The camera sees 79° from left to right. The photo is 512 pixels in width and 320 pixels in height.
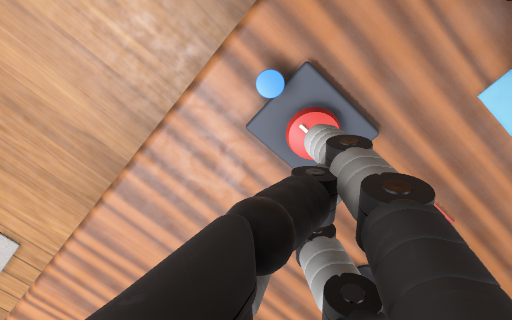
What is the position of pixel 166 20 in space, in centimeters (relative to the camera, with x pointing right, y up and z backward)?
(-30.0, 46.8, -103.5)

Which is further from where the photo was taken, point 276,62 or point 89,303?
point 89,303

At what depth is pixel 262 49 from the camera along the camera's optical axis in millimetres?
358

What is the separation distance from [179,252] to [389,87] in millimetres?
370

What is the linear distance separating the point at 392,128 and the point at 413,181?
339 millimetres

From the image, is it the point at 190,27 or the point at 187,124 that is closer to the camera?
the point at 187,124

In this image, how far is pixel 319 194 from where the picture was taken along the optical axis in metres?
0.09

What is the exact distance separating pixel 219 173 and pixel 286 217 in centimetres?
36.1

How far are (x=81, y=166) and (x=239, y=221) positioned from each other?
1422 mm

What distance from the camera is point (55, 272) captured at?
0.53 m

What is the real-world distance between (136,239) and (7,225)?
137.9 centimetres

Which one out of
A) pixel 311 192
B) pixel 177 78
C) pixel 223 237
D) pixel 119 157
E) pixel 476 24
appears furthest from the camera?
pixel 119 157

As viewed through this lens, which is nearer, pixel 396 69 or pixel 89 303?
pixel 396 69

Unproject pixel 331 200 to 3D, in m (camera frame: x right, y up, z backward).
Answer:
(0.024, -0.013, -0.099)

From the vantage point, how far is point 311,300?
0.52 m

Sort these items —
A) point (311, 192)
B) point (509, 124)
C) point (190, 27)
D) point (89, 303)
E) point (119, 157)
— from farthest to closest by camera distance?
point (119, 157), point (190, 27), point (89, 303), point (509, 124), point (311, 192)

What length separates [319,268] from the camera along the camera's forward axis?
10.7cm

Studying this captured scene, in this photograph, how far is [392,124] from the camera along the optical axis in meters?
0.39

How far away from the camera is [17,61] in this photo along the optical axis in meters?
1.12

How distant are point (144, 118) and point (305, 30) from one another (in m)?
0.97

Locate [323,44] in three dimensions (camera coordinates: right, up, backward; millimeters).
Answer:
(77, 132, -353)

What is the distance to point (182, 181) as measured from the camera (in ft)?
1.44

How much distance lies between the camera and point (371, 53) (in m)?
0.35
